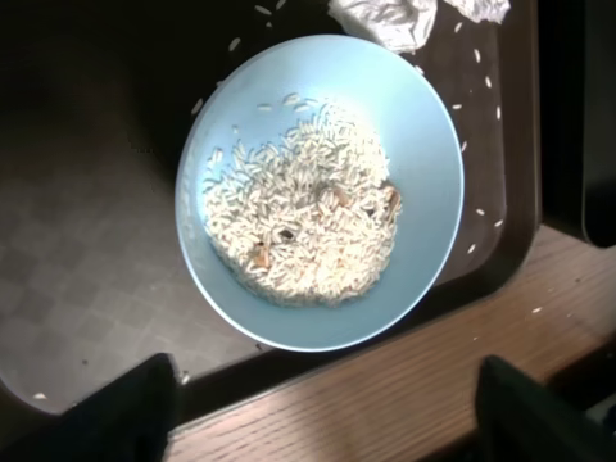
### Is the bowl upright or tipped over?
It's upright, with white grains in the bottom.

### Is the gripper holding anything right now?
No, nothing visible between the fingers.

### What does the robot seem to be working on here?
It's probably handling or picking things out of the rice-like grains, but the exact task isn't clear from this frame.

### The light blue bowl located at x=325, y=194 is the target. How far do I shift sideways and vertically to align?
right: 0.002 m and up: 0.006 m

